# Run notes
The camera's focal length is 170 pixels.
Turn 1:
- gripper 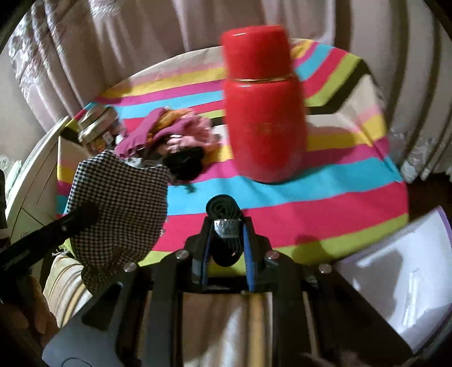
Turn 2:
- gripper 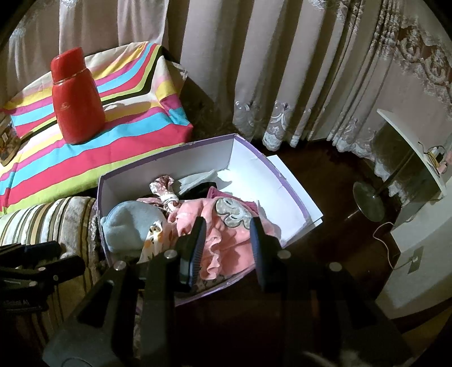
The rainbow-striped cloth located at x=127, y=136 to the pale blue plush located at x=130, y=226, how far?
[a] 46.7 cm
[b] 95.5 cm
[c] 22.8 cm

c

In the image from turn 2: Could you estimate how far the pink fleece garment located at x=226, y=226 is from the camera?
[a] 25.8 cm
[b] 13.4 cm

a

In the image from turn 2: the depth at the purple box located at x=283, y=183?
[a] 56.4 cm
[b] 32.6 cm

b

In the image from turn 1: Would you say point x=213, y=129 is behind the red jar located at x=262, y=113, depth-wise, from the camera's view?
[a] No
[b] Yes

b

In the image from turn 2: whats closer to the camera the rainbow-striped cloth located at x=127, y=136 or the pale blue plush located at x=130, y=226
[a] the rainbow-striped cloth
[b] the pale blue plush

b

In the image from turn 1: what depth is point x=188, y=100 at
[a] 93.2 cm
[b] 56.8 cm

b

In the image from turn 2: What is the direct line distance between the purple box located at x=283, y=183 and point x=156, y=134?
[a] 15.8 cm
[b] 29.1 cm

b

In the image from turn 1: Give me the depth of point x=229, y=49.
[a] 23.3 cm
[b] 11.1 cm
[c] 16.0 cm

c

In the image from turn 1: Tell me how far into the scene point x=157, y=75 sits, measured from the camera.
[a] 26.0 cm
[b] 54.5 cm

b

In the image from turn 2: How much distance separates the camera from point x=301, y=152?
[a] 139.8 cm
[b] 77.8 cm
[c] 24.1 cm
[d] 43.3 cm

a

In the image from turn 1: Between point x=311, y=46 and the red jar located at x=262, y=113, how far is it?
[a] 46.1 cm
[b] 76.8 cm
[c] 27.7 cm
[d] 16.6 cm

a

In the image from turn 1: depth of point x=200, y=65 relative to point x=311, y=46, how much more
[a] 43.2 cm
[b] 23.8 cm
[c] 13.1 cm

c

